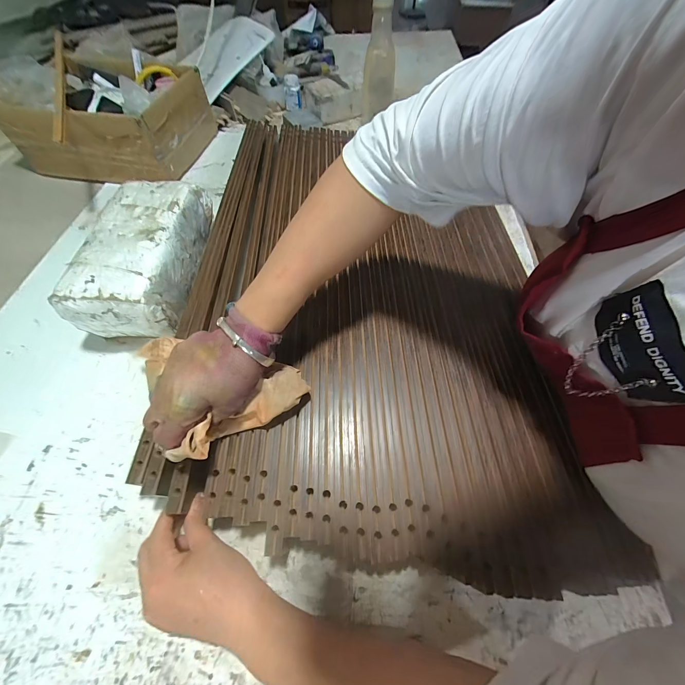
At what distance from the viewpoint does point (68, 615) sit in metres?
0.264

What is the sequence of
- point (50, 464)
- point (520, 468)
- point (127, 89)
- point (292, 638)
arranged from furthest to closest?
point (127, 89)
point (50, 464)
point (520, 468)
point (292, 638)

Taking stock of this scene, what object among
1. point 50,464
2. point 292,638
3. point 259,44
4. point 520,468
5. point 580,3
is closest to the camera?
point 580,3

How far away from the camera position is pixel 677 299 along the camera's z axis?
0.155 m

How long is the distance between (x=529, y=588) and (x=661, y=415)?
17.1cm

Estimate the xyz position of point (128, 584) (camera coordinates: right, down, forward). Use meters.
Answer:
(-0.203, 0.230, 0.275)

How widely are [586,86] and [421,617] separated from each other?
39.7cm

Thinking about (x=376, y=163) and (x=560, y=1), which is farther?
(x=376, y=163)

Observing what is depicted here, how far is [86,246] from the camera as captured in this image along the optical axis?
365 mm

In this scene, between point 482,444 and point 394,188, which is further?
point 482,444

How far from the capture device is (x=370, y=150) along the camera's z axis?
23.7 centimetres

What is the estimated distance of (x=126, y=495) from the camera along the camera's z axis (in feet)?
1.026

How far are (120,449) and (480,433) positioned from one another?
1.325ft

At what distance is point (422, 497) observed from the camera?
27.2cm

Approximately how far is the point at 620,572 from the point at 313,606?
0.853 feet

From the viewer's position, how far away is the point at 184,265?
0.404 m

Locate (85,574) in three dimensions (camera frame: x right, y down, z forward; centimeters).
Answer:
(-24.8, 22.4, 28.0)

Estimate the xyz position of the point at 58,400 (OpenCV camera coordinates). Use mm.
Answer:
(-363, 74, 370)

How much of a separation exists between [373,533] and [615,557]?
0.655 ft

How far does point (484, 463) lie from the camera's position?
0.282 metres

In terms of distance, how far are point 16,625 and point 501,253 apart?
26.48 inches

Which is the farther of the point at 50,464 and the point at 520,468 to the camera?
the point at 50,464

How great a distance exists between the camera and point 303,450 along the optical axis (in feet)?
0.975
